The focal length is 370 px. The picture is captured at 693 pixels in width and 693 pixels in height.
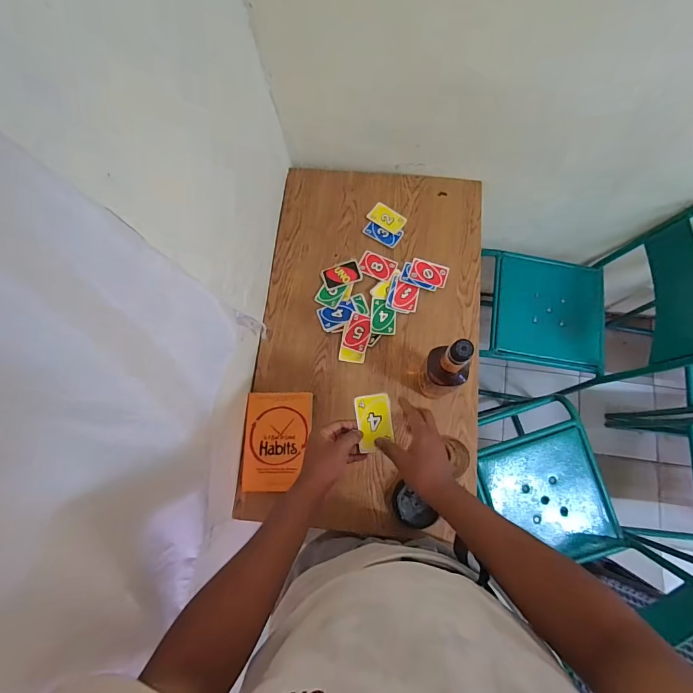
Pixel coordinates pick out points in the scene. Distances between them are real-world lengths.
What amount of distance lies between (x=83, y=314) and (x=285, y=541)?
32.6 centimetres

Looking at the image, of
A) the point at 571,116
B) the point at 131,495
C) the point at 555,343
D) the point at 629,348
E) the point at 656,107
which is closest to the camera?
the point at 131,495

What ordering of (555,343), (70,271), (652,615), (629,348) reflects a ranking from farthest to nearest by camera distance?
1. (629,348)
2. (555,343)
3. (652,615)
4. (70,271)

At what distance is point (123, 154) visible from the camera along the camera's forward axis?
1.261 ft

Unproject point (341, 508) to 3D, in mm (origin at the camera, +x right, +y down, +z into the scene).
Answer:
(-6, 317, 721)

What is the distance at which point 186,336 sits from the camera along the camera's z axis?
1.464 feet

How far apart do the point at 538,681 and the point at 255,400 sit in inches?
25.89

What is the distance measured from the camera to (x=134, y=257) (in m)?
0.365

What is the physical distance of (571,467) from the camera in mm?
939

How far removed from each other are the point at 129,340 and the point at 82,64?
226 millimetres

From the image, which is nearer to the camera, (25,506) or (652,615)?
(25,506)

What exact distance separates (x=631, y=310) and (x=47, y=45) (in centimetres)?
161.5

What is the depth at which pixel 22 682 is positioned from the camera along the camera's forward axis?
0.258m

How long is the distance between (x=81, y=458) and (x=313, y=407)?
50.4 centimetres

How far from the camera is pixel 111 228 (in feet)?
1.101

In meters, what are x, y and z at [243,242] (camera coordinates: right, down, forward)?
(-0.183, -0.187, 0.697)

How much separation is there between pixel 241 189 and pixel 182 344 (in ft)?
1.137

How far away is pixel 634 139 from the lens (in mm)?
675

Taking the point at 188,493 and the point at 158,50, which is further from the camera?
the point at 188,493

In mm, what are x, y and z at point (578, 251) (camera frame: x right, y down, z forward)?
(694, -282, 1069)

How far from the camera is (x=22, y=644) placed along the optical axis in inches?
10.20

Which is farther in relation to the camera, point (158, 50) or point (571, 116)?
point (571, 116)

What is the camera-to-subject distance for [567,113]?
2.295 ft
